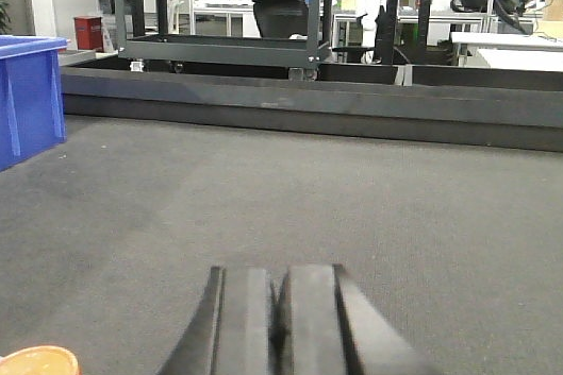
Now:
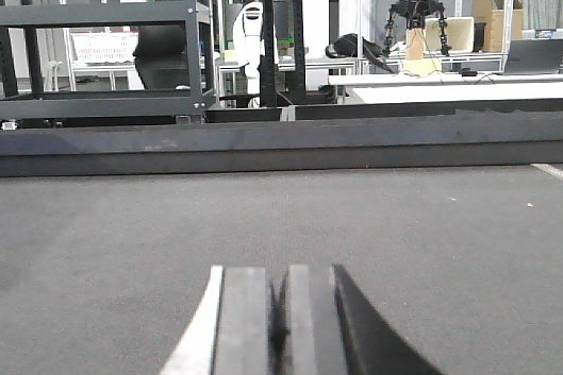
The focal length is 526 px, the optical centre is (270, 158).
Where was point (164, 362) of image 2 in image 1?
hidden
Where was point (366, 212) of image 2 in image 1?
[484, 197]
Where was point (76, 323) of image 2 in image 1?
[198, 271]
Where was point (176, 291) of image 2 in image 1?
[288, 254]
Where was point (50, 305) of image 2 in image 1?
[176, 250]
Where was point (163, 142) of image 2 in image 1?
[280, 100]
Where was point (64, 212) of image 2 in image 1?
[187, 160]
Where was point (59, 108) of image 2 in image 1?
[181, 52]
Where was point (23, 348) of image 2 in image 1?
[154, 288]
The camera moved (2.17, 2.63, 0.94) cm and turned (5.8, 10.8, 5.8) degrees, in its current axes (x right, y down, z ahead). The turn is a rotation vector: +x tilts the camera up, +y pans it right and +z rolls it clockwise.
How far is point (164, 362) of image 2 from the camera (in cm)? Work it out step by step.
Same point in image 1: hidden, so can't triangulate
Estimated depth ≈ 40.3 cm
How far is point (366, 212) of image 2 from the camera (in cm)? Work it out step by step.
Same point in image 1: (484, 197)
Lens distortion: small
Corrected for the turn = (484, 197) rotated by (-5.8, -10.8, -5.8) degrees = (382, 231)
Disparity in y = 231 - 212 = 19 px
Pixels from centre = 231 - 158 = 73 px
Depth = (focal length · move down - pixels from centre · move ahead) / disparity = (526 · 2.63 - 73 · 0.94) / 19 = (1383.38 - 68.62) / 19 = 1314.76 / 19 = 69.2 cm
